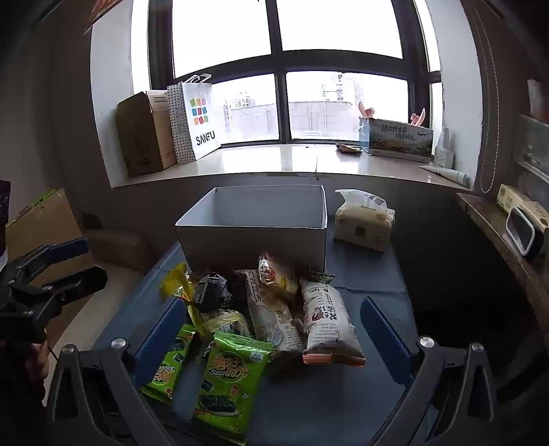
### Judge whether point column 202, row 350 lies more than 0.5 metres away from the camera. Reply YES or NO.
NO.

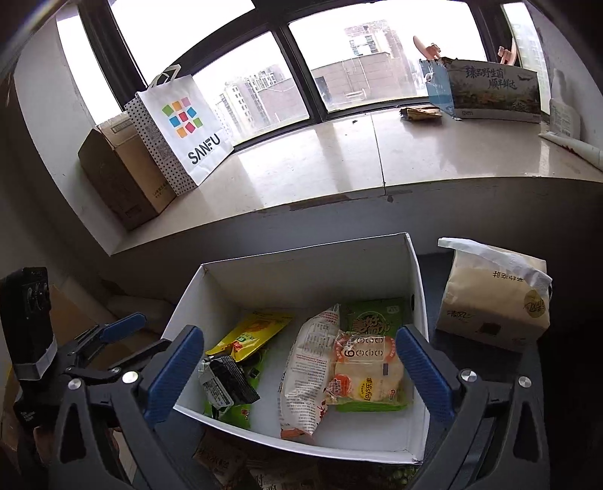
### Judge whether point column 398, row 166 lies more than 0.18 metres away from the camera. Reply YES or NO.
YES.

